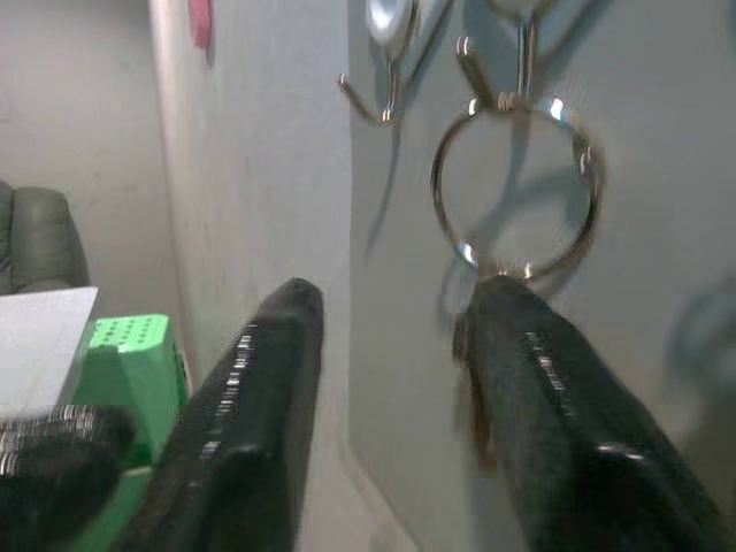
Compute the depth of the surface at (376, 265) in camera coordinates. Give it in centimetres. 16.9 cm from the camera.
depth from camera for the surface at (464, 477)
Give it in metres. Approximately 0.127 m.
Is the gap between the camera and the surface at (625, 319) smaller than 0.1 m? Yes
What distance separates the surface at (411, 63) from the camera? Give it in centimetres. It's roughly 13.6 cm from the lens.
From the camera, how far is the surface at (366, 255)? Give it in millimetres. Depth: 178 mm.
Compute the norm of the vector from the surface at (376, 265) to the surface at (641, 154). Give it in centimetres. approx 10.4 cm
